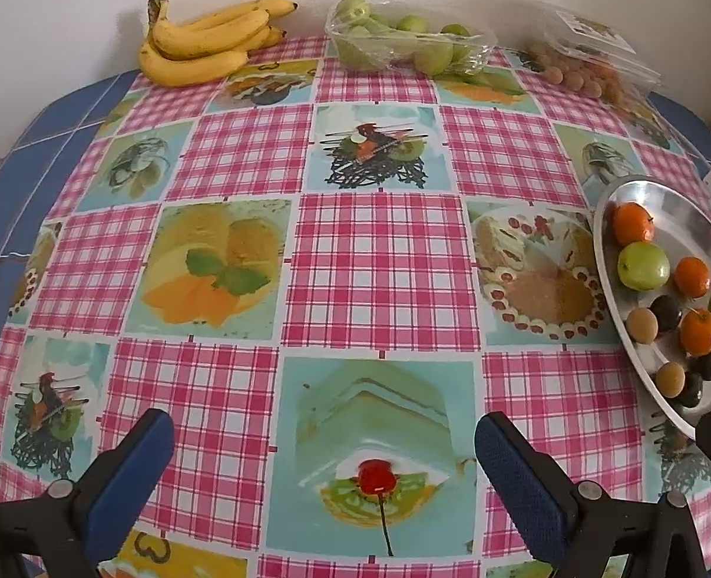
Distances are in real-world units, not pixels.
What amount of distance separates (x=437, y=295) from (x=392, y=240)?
50 mm

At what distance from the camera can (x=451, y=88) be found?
336mm

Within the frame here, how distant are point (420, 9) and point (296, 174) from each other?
0.322m

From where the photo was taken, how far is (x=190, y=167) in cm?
29.6

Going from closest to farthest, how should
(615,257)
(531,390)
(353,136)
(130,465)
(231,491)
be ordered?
1. (130,465)
2. (231,491)
3. (531,390)
4. (615,257)
5. (353,136)

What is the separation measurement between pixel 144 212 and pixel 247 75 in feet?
0.758

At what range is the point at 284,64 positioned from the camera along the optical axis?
0.383m

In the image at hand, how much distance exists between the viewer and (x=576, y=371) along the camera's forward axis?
0.199m

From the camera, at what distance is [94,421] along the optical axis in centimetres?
18.6

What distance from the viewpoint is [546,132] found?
306 mm

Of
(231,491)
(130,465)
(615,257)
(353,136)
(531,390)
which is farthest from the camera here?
(353,136)

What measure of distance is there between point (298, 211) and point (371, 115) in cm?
13.2

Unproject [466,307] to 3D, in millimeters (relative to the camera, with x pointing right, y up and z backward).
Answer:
(71, -11, -223)

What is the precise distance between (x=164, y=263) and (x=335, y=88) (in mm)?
245

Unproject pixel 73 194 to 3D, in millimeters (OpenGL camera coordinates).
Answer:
(-304, 109, -296)

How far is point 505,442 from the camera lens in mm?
85

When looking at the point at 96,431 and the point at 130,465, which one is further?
the point at 96,431

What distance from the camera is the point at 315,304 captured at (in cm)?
22.6

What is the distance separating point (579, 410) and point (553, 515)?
0.535 ft

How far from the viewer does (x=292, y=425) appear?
18.9cm

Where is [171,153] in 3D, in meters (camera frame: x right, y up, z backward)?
(-0.179, 0.137, -0.308)

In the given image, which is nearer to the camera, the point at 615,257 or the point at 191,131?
the point at 615,257

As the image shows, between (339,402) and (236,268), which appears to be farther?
(236,268)
